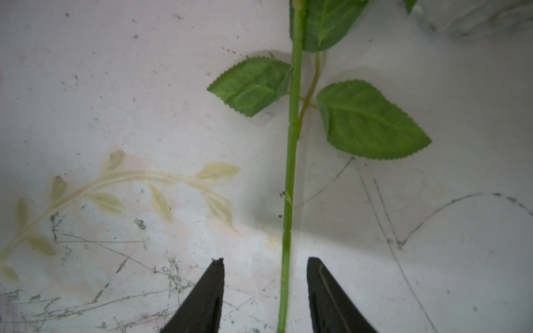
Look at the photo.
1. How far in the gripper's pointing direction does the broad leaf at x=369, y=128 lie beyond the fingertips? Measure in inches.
Close to 0.8 in.
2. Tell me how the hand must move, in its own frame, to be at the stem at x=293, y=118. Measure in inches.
It's 0.6 in right, 2.4 in up and 1.6 in forward.
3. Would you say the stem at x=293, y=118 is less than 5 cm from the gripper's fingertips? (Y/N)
N
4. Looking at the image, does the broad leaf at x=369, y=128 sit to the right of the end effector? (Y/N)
Y
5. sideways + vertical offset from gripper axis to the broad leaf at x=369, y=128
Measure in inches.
It's 1.9 in right and 2.5 in up.
